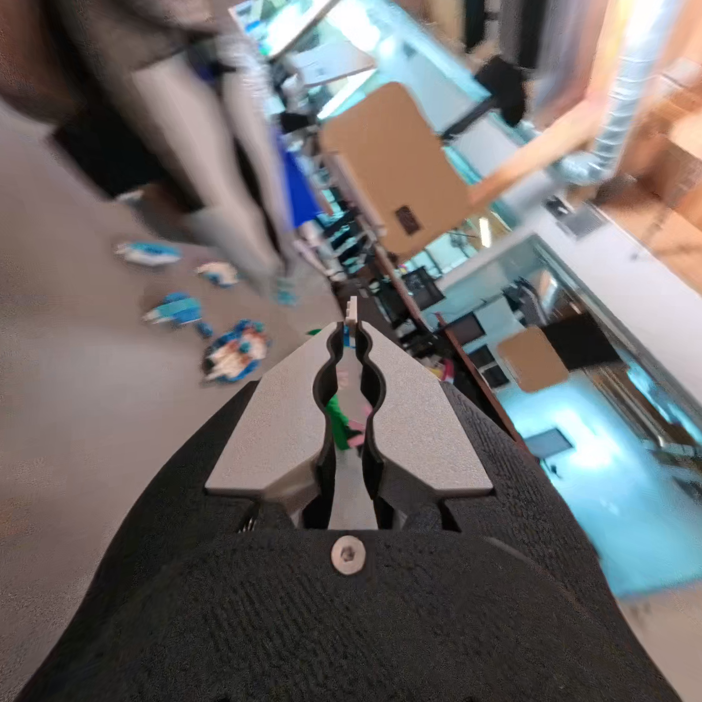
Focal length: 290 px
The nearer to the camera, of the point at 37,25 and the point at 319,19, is the point at 37,25.
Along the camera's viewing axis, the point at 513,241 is three hundred eighty-nine centimetres out.
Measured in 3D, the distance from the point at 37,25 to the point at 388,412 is fourteen centimetres.
